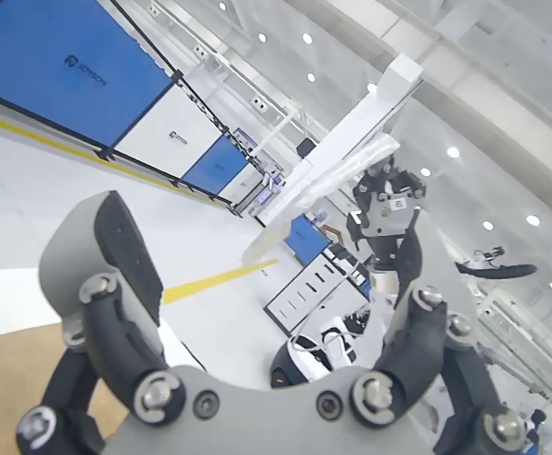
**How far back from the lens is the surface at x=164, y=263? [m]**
about 2.32 m

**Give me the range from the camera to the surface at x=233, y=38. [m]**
about 7.11 m

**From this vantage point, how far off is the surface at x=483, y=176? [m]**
about 6.83 m

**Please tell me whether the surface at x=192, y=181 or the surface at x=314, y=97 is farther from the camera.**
the surface at x=314, y=97

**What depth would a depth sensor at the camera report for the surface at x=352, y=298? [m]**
about 2.98 m

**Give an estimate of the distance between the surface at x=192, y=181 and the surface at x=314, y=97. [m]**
about 4.74 m

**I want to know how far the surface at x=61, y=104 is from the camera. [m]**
about 2.08 m

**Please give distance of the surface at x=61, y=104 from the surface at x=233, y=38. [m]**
about 6.44 m

